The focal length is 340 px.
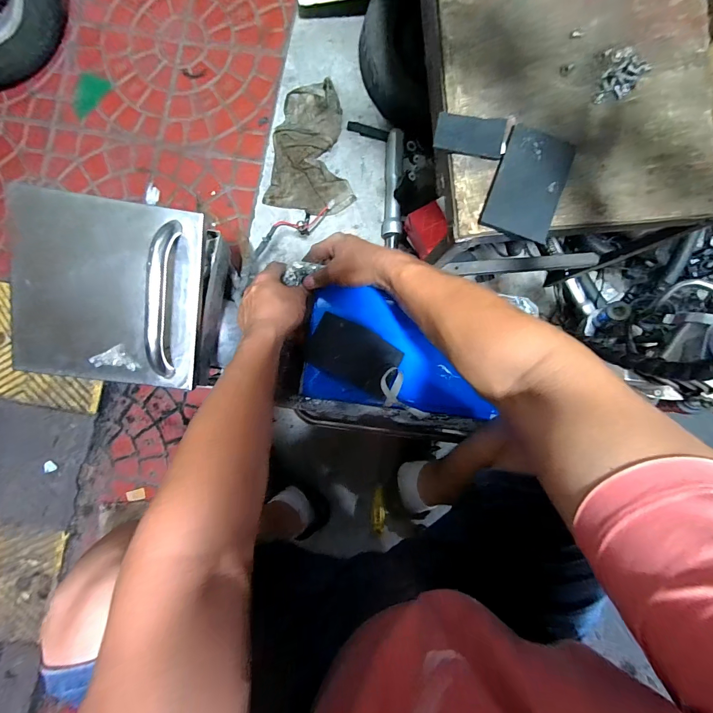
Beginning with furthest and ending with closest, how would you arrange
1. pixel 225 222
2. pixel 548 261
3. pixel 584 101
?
pixel 225 222 → pixel 548 261 → pixel 584 101

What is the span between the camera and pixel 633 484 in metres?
0.176

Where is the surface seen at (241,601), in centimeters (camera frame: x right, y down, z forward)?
(-7.7, 16.4, 22.7)

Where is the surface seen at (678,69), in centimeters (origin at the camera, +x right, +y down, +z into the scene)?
(40.2, -35.8, 42.2)

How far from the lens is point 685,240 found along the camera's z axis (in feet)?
2.385

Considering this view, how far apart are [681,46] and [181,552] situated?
29.98 inches

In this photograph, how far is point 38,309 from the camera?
36.4cm

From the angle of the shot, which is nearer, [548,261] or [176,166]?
[548,261]

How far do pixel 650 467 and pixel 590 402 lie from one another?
50 mm

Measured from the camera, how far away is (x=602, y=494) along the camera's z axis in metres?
0.183

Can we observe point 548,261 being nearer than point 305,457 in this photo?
Yes

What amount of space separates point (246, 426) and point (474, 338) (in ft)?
0.691

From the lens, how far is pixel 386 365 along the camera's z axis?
0.496m

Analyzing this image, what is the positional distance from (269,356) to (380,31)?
0.758 meters

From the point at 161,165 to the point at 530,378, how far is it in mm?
899

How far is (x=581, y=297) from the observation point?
2.534 ft

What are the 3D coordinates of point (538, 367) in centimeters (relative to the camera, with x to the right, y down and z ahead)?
(13.7, 0.9, 25.5)

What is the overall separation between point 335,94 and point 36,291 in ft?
2.257

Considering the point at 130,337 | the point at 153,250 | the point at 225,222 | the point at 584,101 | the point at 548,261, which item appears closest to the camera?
the point at 153,250

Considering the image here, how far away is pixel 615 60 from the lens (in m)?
0.415

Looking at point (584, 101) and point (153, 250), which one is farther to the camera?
point (584, 101)

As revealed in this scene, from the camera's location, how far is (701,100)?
1.399ft

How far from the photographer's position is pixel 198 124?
77.3 centimetres
